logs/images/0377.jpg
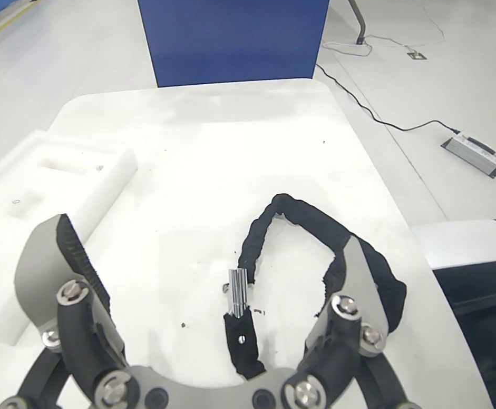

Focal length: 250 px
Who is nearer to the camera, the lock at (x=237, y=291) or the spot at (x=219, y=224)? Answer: The lock at (x=237, y=291) is the nearer one.
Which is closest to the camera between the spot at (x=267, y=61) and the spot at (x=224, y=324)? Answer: That would be the spot at (x=224, y=324).
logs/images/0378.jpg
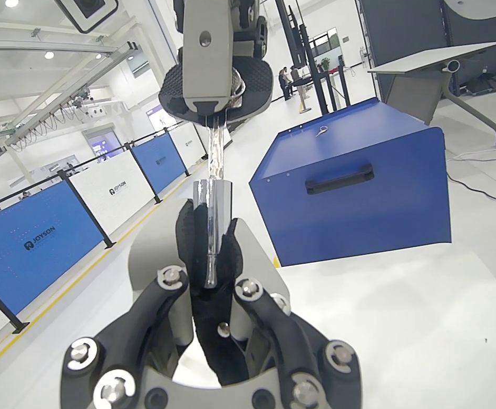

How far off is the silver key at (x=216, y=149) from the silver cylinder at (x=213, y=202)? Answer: I'd say 33 mm.
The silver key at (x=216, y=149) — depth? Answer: Roughly 134 mm.
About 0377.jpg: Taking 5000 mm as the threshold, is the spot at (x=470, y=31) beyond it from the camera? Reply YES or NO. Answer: NO
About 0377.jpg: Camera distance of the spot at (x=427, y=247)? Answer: Maybe 652 mm.
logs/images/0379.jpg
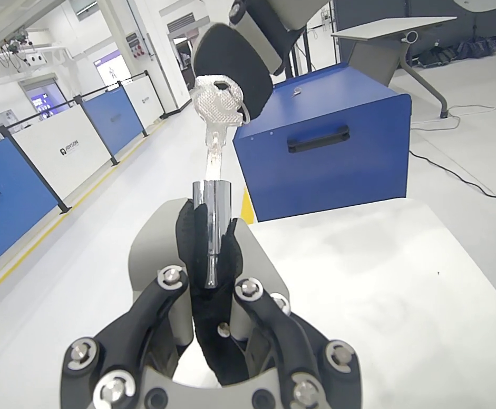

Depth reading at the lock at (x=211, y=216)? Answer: Maybe 114 mm.
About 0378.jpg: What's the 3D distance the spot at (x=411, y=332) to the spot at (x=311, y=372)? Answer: About 432 mm, straight-line.
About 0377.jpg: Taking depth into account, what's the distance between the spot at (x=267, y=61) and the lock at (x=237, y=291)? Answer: Approximately 590 mm.
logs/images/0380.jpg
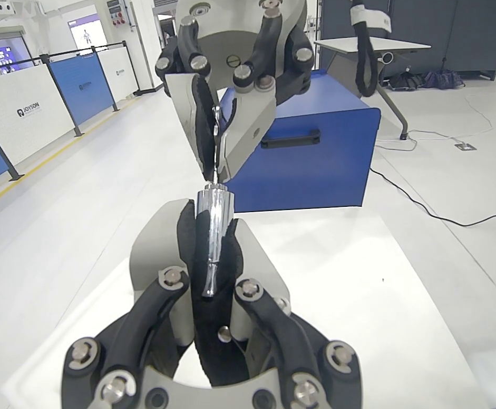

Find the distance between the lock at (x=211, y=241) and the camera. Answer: About 111 mm.
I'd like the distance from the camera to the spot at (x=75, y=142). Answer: Estimated at 3602 mm.
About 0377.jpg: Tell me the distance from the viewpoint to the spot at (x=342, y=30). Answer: Approximately 2526 mm.
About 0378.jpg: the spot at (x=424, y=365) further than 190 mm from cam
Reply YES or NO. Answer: YES
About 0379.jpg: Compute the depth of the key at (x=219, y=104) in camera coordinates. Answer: About 132 mm.
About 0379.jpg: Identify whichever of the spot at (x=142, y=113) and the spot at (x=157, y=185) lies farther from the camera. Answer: The spot at (x=142, y=113), I'd say.
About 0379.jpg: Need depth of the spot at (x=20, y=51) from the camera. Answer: The camera is 4705 mm from the spot at (x=20, y=51).
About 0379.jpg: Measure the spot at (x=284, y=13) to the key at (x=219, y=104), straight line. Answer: ~86 mm
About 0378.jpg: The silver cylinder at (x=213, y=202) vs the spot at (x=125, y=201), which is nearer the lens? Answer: The silver cylinder at (x=213, y=202) is closer.
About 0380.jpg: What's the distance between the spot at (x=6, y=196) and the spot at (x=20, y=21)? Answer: 4714 mm
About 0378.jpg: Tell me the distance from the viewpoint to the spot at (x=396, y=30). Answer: About 3251 mm from the camera.
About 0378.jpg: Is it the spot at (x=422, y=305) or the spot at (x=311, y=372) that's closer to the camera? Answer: It looks like the spot at (x=311, y=372) is nearer.
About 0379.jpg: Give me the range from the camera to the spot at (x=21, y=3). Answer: The depth is 4128 mm.
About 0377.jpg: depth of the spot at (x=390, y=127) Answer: Roughly 1566 mm.
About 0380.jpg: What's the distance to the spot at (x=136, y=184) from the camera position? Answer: The spot at (x=136, y=184) sits about 2175 mm away.
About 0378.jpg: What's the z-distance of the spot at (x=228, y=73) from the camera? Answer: The spot at (x=228, y=73) sits about 121 mm away.
